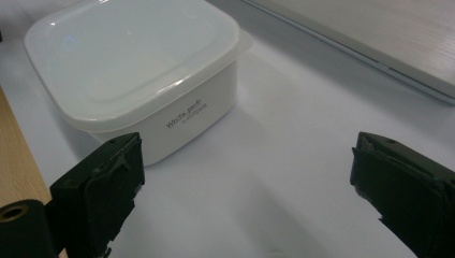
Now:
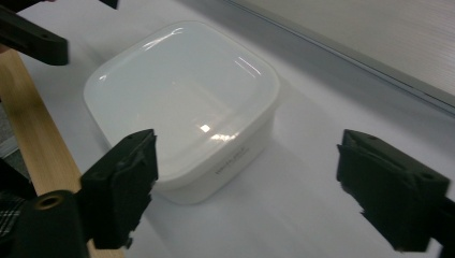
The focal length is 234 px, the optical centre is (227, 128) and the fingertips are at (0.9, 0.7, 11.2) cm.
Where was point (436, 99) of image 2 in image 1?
[401, 74]
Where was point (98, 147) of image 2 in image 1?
[48, 112]
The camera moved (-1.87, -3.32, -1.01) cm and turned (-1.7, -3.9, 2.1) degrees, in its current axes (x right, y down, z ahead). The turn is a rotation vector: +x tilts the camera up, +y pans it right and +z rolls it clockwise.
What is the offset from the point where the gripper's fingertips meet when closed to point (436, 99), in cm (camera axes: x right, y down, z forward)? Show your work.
Same point in image 1: (401, 74)
Lens distortion: small
Without the rotation = (401, 74) rotated by (1.7, 3.9, -2.1) degrees = (426, 56)
Parallax in y = 56 - 99 = -43 px
Pixels from centre = 56 - 128 = -72 px
Depth = (focal length * move down - pixels from centre * move ahead) / parallax = (234 * (-3.32) - (-72) * (-1.01)) / (-43) = (-776.88 - 72.72) / (-43) = -849.6 / (-43) = 19.8 cm
Right of the camera: about 17.9 cm
Down from the camera: about -2.5 cm
From the fingertips = (right, down, depth) - fingertips = (17.9, -2.5, 19.8) - (0.9, 0.7, 11.2) = (17.0, -3.2, 8.6) cm
If I closed now, would that point be between the fingertips? no
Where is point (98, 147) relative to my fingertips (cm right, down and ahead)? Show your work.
Same point in image 1: (48, 112)
Lens distortion: small
Without the rotation = (48, 112) rotated by (1.7, 3.9, -2.1) degrees = (71, 112)
Parallax in y = 112 - 147 = -35 px
Pixels from centre = 112 - 128 = -16 px
Depth = (focal length * move down - pixels from centre * move ahead) / parallax = (234 * (-3.32) - (-16) * (-1.01)) / (-35) = (-776.88 - 16.16) / (-35) = -793.04 / (-35) = 22.7 cm
Right of the camera = (x - centre x) * depth / focal length = (98 - 227) * 22.7 / 234 = -12.5 cm
Down from the camera = (y - centre y) * depth / focal length = (147 - 128) * 22.7 / 234 = 1.8 cm
From the fingertips = (right, down, depth) - fingertips = (-12.5, 1.8, 22.7) - (0.9, 0.7, 11.2) = (-13.4, 1.1, 11.5) cm
If I closed now, would that point be between the fingertips? no
